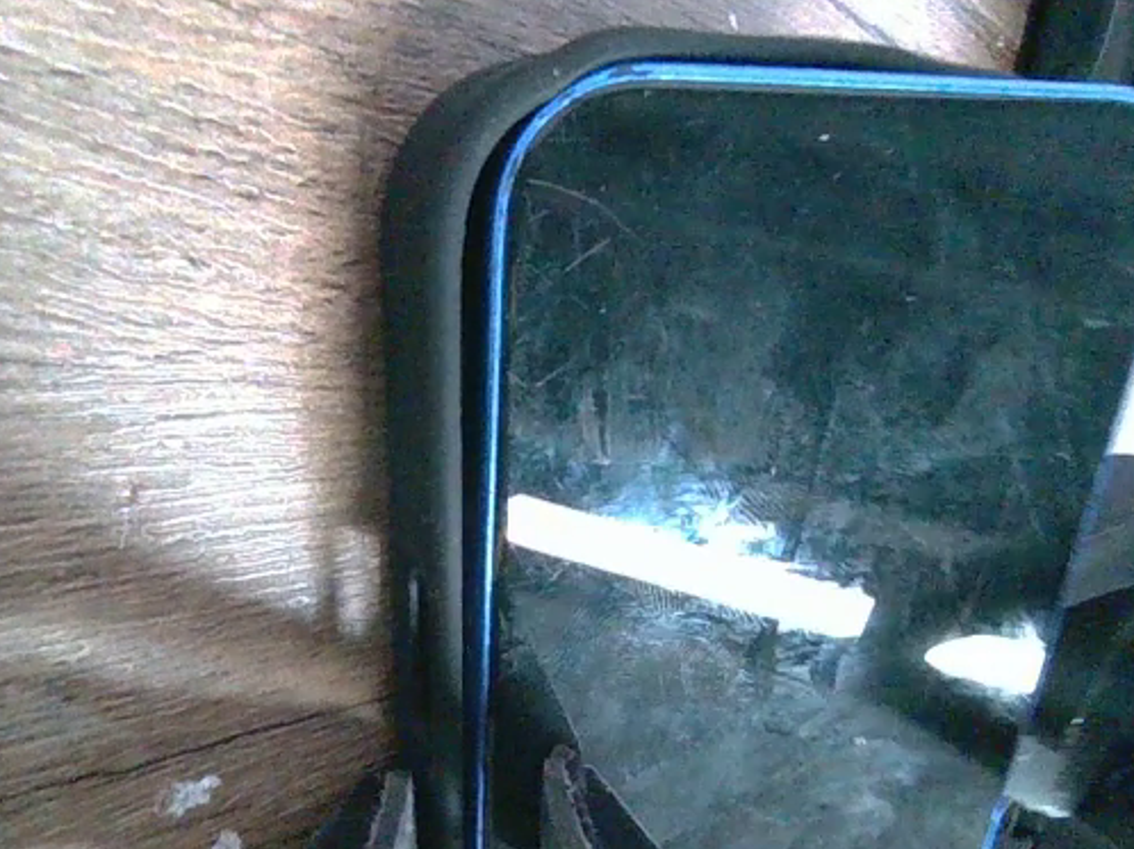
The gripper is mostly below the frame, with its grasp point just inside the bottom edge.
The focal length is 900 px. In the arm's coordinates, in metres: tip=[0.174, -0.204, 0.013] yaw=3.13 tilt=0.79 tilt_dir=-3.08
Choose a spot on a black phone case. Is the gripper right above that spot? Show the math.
Black phone case: pixel (429, 399)
Going straight down, the gripper lands at: (477, 822)
Gap right in the picture ≈ -0.004 m
Gap up in the picture ≈ 0.047 m
Picture right, in the arm's axes = (cos(yaw), sin(yaw)) = (cos(3.13), sin(3.13)) = (-1.000, 0.012)
Picture up, in the arm's axes = (-sin(yaw), cos(yaw)) = (-0.012, -1.000)
Move = gap right × picture right + gap up × picture up = -0.004 × (-1.000, 0.012) + 0.047 × (-0.012, -1.000) = (0.003, -0.047) m
New position = tip + move = (0.174, -0.204) + (0.003, -0.047) = (0.177, -0.251) m
Length of the move = √(0.003² + (-0.047)²) = 0.047 m
Lined up (within 0.02 m)? 0.047 ≥ 0.02, so no
